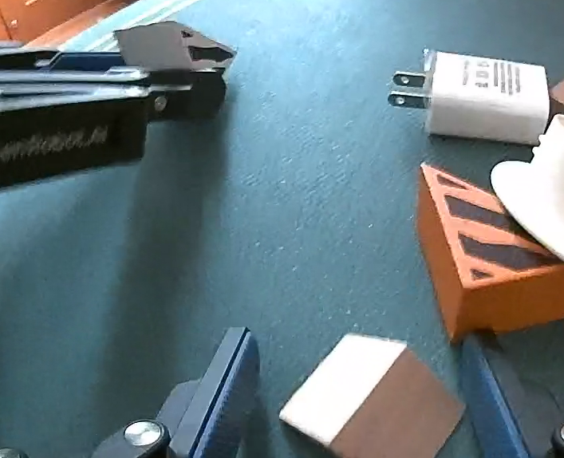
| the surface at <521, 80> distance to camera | 15.3 centimetres. |
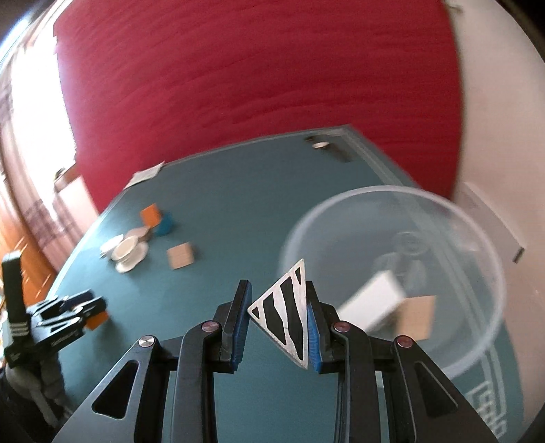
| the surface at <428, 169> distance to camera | 64.3 centimetres. |
